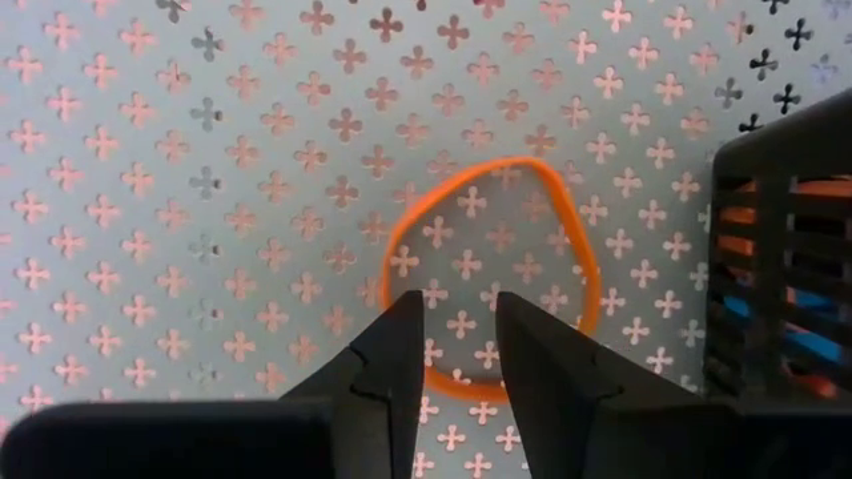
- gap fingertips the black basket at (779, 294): 7 centimeters
